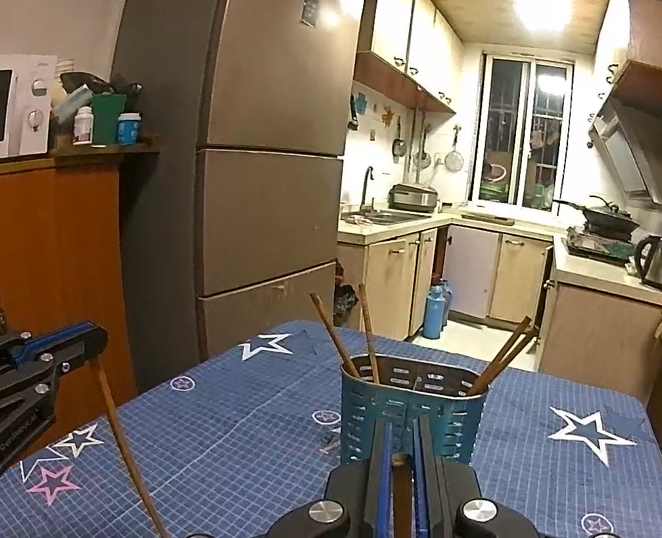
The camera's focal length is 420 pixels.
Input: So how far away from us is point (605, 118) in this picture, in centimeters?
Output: 191.3
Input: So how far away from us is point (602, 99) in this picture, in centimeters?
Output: 180.1
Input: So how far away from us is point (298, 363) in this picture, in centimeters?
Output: 74.1
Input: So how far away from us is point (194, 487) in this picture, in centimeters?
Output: 41.2
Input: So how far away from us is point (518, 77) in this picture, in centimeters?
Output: 306.1
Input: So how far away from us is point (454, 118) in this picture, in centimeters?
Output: 328.8
